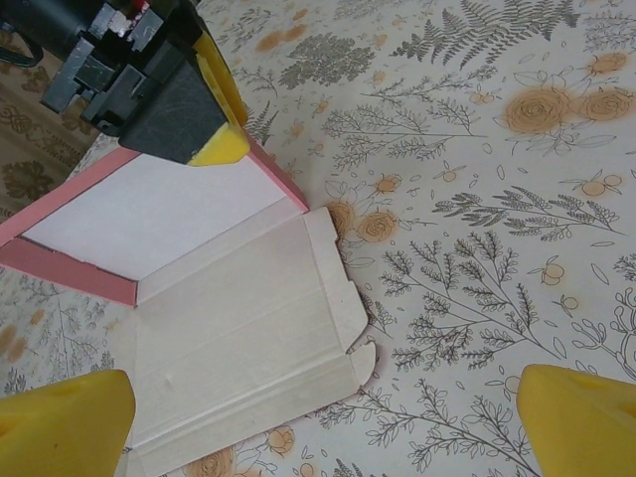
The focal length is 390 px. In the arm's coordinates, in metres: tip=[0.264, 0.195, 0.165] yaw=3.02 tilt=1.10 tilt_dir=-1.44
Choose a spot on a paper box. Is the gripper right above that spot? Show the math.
Paper box: pixel (243, 322)
Where the gripper would land: (451, 446)
Error right in the picture ≈ -0.143 m
Error up in the picture ≈ 0.096 m
Picture right, in the arm's axes = (cos(yaw), sin(yaw)) = (cos(3.02), sin(3.02)) = (-0.993, 0.121)
Picture up, in the arm's axes = (-sin(yaw), cos(yaw)) = (-0.121, -0.993)
Move = error right * picture right + error up * picture up = -0.143 * (-0.993, 0.121) + 0.096 * (-0.121, -0.993) = (0.130, -0.113) m
Goal = tip + move = (0.264, 0.195) + (0.130, -0.113) = (0.394, 0.082) m
Length of the move = sqrt(0.130^2 + (-0.113)^2) = 0.172 m
Lined up (within 0.02 m)? 0.172 >= 0.02, so no
